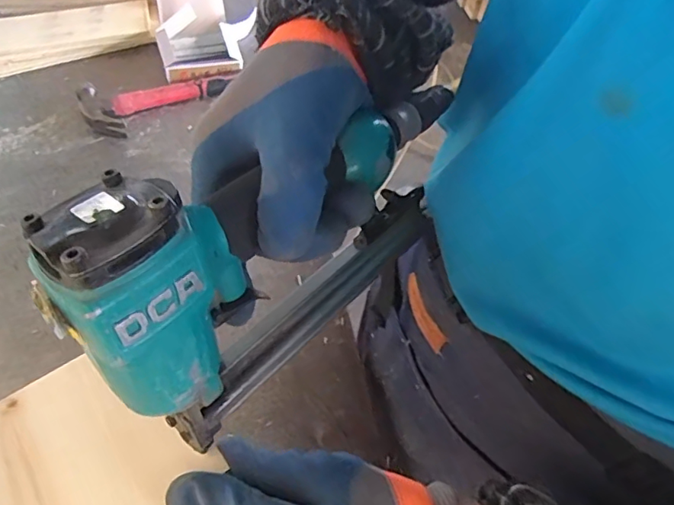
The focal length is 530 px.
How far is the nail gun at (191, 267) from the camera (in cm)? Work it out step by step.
Edge pixels: (447, 88), (130, 410)
True size ≈ 23.8 cm
Size in the image = sqrt((447 - 130)^2 + (410 - 88)^2) = 452 px
Depth = focal length * true size / size in the image = 530 * 23.8 / 452 = 27.9 cm
